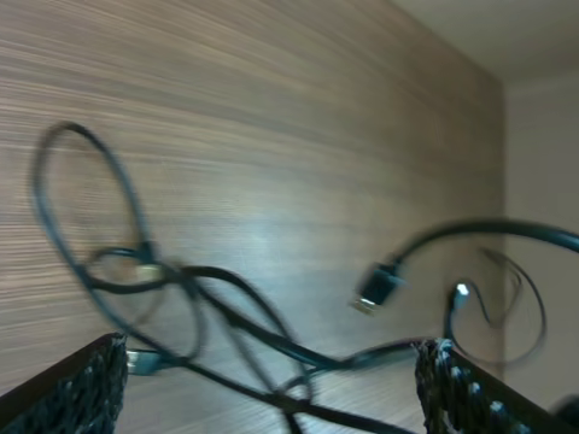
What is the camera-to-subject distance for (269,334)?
0.409 metres

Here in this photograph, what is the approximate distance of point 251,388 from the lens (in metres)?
0.391

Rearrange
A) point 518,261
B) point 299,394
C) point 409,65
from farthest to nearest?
1. point 518,261
2. point 409,65
3. point 299,394

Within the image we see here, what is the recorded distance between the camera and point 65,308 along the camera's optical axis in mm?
276

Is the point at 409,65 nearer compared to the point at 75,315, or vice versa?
the point at 75,315

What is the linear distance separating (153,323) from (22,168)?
15.3 cm

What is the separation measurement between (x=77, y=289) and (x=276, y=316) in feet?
0.662

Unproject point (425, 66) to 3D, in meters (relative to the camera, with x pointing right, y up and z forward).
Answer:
(0.221, 0.246, 0.644)

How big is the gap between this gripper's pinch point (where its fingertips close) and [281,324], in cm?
33.4

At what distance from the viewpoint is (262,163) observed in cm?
40.4

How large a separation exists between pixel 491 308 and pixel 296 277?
59.1 cm

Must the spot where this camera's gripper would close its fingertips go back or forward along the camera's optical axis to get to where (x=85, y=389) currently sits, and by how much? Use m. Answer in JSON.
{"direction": "back", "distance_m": 0.021}

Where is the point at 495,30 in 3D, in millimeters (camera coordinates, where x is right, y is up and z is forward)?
(347, 315, 666)

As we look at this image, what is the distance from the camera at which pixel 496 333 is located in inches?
33.42

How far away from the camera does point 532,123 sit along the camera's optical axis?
0.857 meters

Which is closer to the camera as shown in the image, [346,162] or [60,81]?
[60,81]

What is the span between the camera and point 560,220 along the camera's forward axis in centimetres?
81.9

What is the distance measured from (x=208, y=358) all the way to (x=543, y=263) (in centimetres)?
78.6

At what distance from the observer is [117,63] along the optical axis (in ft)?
0.993

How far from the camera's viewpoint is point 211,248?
14.18 inches

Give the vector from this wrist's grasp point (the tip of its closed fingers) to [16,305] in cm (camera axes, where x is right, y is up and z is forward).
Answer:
(-18.0, -2.6, 16.0)

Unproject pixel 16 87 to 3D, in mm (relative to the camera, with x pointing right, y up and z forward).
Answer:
(-184, 87, 256)

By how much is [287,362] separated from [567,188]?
2.379 feet

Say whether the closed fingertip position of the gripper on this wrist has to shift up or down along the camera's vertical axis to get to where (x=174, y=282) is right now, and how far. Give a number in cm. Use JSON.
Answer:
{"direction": "down", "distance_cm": 2.3}

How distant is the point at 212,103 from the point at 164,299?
183 mm

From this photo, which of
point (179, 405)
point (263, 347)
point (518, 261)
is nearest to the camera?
point (179, 405)
